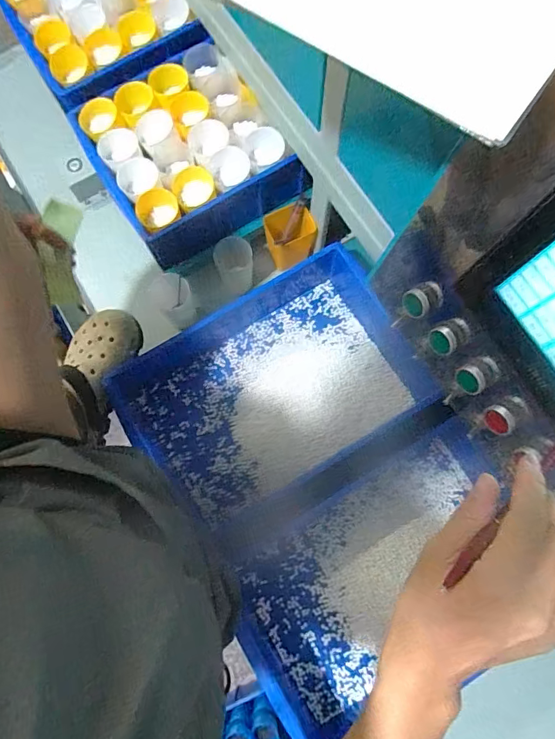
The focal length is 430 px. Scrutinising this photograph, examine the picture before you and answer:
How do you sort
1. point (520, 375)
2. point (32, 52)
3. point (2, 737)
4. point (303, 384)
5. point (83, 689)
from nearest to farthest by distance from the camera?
point (2, 737), point (83, 689), point (520, 375), point (303, 384), point (32, 52)

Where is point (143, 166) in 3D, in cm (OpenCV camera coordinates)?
(-20.5, -30.9, 67.0)

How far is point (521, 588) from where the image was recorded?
0.737ft

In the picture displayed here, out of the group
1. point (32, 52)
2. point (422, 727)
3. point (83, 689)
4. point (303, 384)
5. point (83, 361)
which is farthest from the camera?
point (32, 52)

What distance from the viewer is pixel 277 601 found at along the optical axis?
60.1cm

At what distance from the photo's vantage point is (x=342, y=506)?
62.9 centimetres

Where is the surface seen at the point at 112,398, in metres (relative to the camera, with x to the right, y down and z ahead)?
(-0.256, 0.046, 0.654)

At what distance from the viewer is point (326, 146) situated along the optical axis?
2.169ft

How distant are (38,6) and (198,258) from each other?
0.502 m

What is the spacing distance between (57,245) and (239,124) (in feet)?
1.316

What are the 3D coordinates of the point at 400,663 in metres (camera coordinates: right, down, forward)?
(0.074, 0.177, 0.250)

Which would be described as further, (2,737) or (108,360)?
(108,360)

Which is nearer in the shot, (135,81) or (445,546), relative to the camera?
(445,546)

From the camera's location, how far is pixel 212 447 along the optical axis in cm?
65.9

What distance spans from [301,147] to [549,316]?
50.3cm

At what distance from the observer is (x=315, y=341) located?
0.703 m

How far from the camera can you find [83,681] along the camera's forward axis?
197mm

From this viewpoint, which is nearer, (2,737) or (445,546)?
(2,737)

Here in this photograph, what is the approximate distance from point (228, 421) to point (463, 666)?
0.478 m

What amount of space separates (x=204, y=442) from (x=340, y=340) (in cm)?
27.3

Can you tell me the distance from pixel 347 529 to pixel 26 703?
503 millimetres

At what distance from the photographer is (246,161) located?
68.5 cm

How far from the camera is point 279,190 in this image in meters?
0.699
